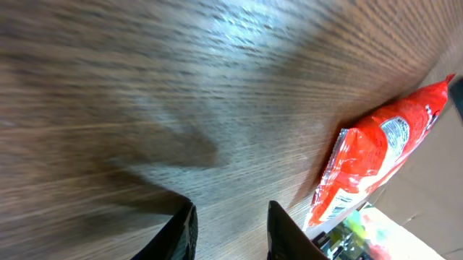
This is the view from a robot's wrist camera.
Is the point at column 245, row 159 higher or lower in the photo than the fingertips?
Higher.
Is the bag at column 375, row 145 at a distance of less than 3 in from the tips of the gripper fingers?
No.
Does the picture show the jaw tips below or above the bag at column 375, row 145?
Below.
